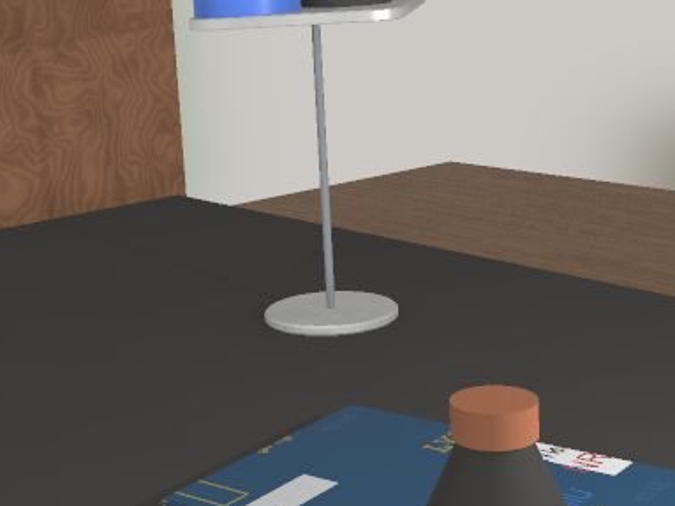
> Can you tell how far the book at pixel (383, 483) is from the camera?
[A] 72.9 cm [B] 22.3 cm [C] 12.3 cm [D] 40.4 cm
A
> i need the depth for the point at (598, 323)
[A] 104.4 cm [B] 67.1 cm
A
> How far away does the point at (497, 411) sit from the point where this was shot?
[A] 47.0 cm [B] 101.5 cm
A
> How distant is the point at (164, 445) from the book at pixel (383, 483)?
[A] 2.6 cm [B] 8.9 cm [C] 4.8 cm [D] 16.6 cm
D
